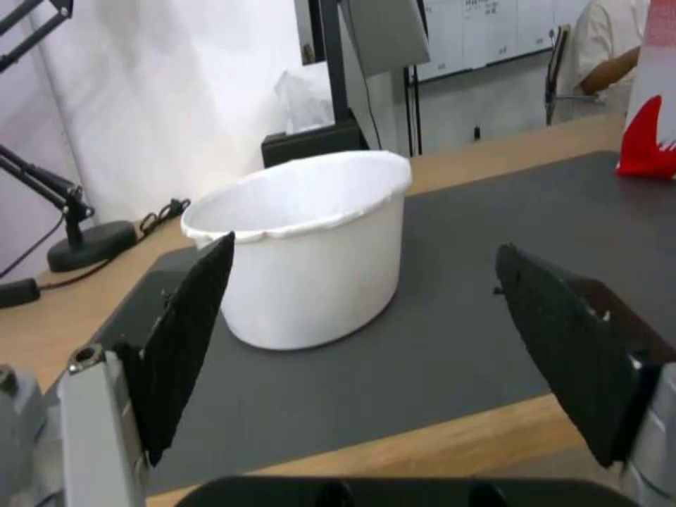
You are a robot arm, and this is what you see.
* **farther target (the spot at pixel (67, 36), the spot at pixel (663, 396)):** spot at pixel (67, 36)
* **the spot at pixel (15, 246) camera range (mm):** 769
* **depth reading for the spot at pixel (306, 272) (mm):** 259
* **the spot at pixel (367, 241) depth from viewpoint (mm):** 267
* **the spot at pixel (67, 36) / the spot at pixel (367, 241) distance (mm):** 814
